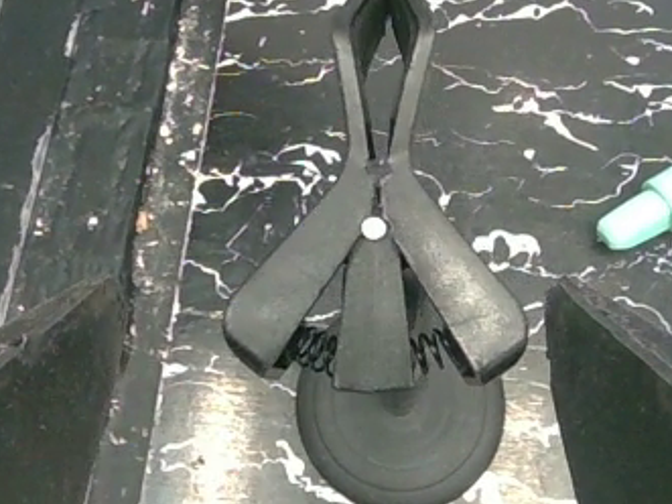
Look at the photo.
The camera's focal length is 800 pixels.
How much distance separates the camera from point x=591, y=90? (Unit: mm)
474mm
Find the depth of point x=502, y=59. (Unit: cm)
48.4cm
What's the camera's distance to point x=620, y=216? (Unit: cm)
42.8cm
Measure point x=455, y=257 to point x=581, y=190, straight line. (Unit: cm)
34.9cm
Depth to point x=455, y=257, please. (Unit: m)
0.132m
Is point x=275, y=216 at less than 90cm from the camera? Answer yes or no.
yes
